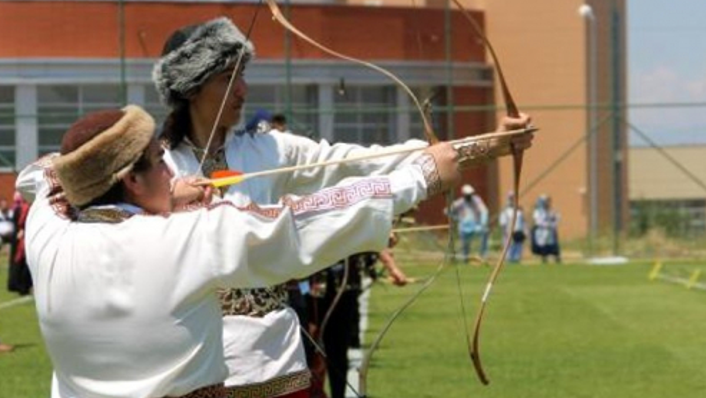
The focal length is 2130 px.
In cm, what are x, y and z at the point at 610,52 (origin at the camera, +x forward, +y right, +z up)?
(4822, 585, 333)

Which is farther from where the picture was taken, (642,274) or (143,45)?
(143,45)

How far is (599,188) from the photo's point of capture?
46.2m

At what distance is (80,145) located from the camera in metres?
4.82

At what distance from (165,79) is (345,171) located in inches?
24.4

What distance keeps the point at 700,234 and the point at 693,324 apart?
22.0m

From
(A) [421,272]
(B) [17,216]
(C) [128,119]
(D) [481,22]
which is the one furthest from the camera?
(D) [481,22]

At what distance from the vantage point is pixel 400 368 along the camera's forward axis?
58.9 feet

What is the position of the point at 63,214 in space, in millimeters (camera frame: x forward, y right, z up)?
(5011, -679, -35)

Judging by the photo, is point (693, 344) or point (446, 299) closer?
point (693, 344)

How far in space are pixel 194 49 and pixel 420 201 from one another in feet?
5.49

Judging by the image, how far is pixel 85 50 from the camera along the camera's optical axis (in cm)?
4310

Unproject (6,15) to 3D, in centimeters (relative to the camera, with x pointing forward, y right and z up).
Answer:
(4292, -696, 369)

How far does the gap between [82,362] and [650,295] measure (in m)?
24.7

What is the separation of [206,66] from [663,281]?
27.5 m

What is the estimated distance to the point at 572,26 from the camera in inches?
2147

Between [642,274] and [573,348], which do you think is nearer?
[573,348]

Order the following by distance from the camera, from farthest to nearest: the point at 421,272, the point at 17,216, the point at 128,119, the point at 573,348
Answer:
the point at 421,272 → the point at 17,216 → the point at 573,348 → the point at 128,119

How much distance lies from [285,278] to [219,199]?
69 cm

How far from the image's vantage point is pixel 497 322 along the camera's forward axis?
23987 millimetres

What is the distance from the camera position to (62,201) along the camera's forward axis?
507 centimetres

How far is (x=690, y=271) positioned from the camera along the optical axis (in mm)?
36721

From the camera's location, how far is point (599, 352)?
19.3 meters
